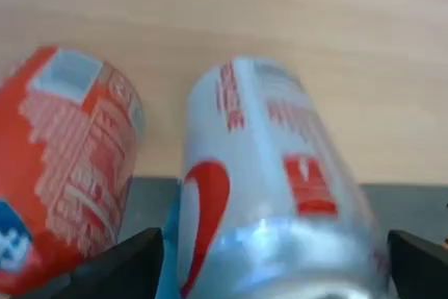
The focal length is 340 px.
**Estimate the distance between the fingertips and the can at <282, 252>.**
0.025 meters

